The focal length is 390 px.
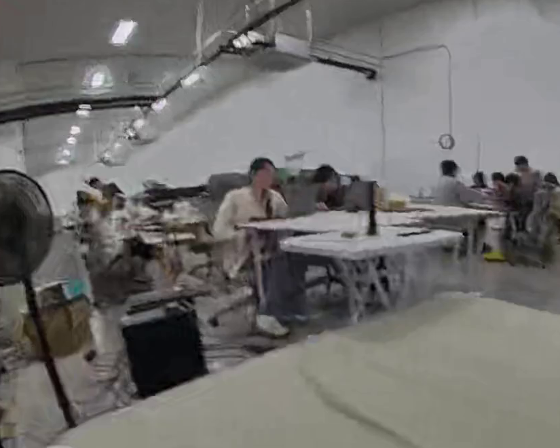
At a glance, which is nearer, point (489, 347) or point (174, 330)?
point (489, 347)

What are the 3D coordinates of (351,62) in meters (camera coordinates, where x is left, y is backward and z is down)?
(-1.529, -9.198, -4.070)

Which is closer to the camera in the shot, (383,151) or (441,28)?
(441,28)

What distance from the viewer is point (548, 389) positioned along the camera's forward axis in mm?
623

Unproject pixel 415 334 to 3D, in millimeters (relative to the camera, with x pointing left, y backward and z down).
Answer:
(-385, -1024, 311)

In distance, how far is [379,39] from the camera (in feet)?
29.651

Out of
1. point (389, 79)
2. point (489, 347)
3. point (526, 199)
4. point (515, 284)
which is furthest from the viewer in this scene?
point (389, 79)

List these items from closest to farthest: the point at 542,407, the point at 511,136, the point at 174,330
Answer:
the point at 542,407 < the point at 174,330 < the point at 511,136

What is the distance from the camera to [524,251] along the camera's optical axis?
410.9cm

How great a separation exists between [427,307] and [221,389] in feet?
2.626

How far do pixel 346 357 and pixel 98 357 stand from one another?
6.999 feet

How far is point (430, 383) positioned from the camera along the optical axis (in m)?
0.734

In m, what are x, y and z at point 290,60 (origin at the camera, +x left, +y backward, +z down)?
(-0.055, -6.724, -2.938)

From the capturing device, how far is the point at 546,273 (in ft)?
12.190

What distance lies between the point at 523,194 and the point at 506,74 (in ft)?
12.361

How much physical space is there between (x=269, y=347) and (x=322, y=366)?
1429 millimetres

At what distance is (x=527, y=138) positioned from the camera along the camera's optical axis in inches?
243.14

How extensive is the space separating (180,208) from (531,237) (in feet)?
13.072

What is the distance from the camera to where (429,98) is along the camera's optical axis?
26.207ft

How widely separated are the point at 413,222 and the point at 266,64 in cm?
588.8

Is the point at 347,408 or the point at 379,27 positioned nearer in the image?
the point at 347,408

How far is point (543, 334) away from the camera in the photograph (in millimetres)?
918

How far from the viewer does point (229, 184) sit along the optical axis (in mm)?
2998
